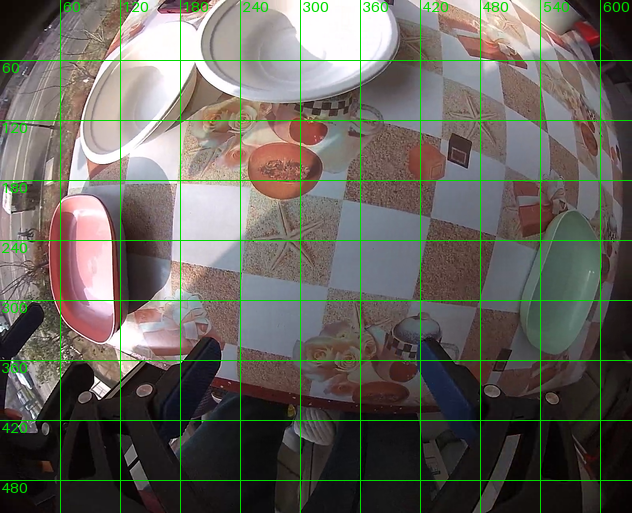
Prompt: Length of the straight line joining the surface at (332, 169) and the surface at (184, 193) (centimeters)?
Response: Around 12.0 cm

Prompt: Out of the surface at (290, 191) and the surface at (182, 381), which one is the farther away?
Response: The surface at (290, 191)

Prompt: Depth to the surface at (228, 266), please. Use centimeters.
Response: Around 18.4 cm

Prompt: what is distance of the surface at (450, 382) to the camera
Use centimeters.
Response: Around 7.4 cm

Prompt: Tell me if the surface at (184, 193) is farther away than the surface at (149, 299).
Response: No

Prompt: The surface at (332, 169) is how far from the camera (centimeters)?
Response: Around 16.1 cm

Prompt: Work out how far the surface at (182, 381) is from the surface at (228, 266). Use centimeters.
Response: Around 11.7 cm

